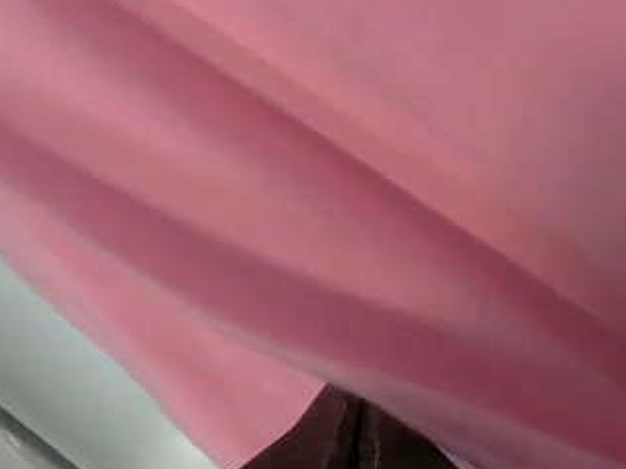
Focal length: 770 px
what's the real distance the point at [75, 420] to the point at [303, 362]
about 0.155 m

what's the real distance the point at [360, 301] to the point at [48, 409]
about 0.184 m

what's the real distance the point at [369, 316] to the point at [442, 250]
about 0.018 m

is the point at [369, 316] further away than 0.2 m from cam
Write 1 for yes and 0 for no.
0

